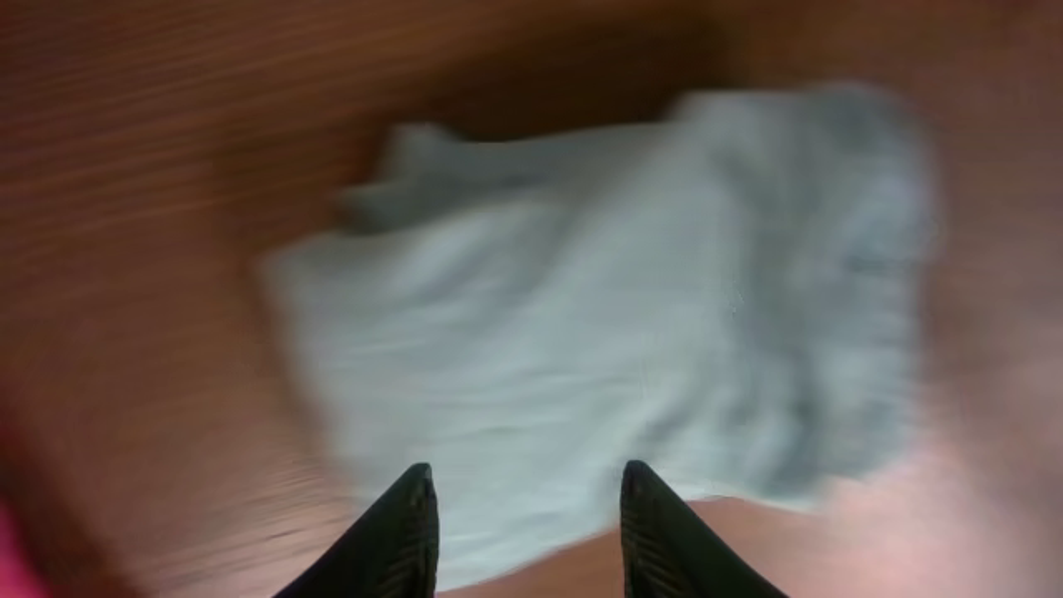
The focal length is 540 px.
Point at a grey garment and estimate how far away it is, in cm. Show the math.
Pixel: (622, 296)
Endpoints: (303, 386), (931, 243)
Span in pixels = √((931 − 303)² + (386 − 243)²) = 644 px
Real span ≈ 26.4 cm
Distance from the camera = focal length × real span / span in pixels = 540 × 26.4 / 644 = 22.1 cm
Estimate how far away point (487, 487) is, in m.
0.240
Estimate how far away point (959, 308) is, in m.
0.220
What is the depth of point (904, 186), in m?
0.208
